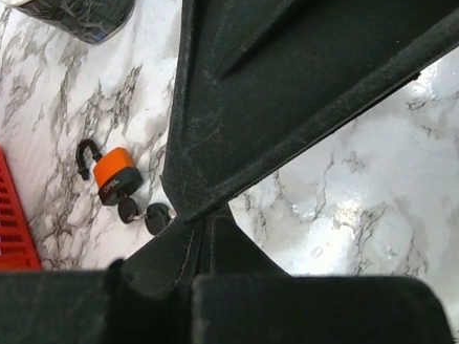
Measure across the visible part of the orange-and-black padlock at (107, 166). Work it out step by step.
True size ≈ 4.0 cm
Endpoints: (95, 177), (126, 151)
Apparent size = √((126 - 95)² + (177 - 151)²) = 40 px
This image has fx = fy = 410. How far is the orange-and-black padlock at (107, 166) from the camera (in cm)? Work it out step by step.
Distance = focal length × true size / apparent size = 410 × 4.0 / 40 = 41.0 cm
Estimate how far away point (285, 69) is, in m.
0.085
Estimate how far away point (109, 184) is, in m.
0.390
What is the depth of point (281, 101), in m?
0.086
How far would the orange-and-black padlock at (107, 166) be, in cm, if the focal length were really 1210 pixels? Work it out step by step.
Distance = focal length × true size / apparent size = 1210 × 4.0 / 40 = 121.0 cm
